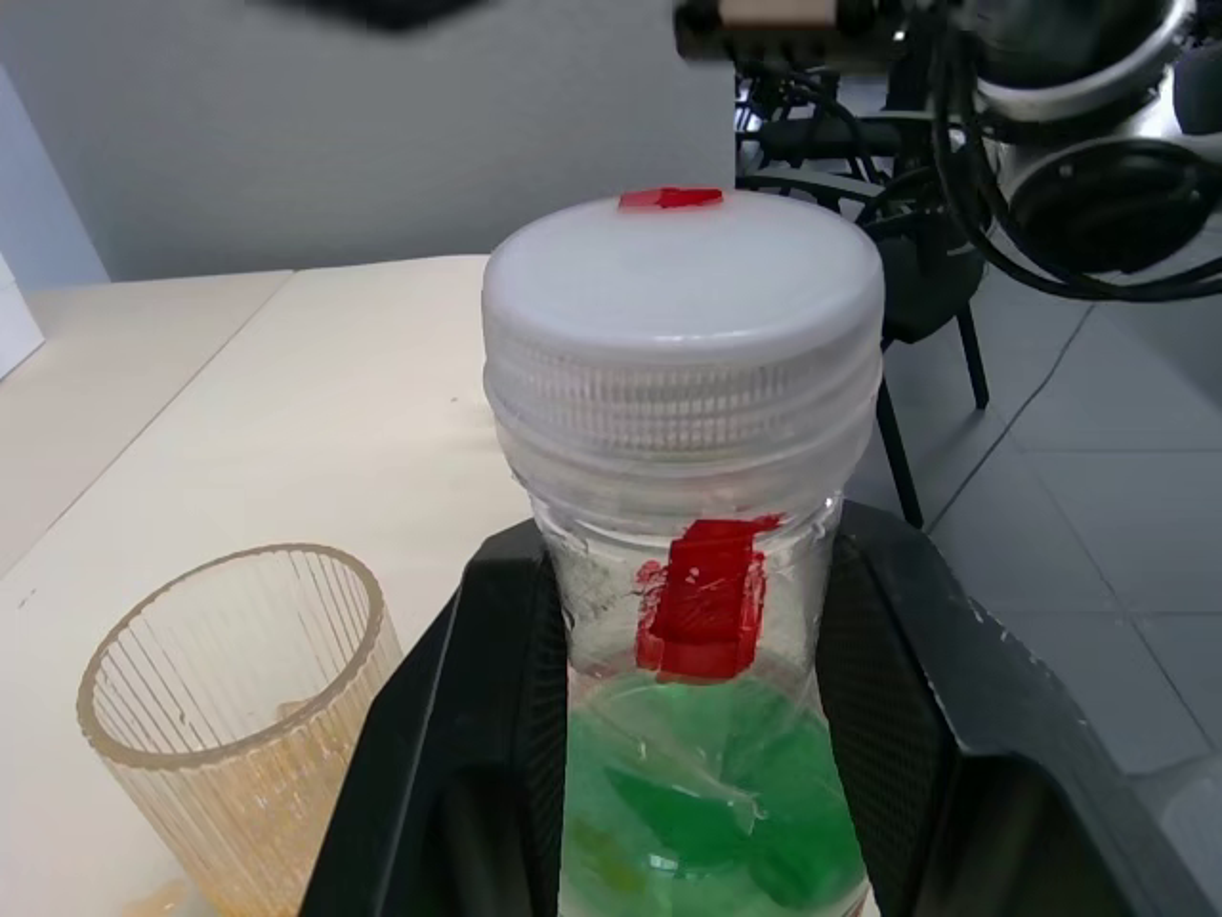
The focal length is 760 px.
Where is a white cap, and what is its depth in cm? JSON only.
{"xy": [684, 367], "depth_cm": 5.8}
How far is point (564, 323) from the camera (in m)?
0.060
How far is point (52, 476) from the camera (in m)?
0.414
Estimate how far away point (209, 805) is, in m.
0.158
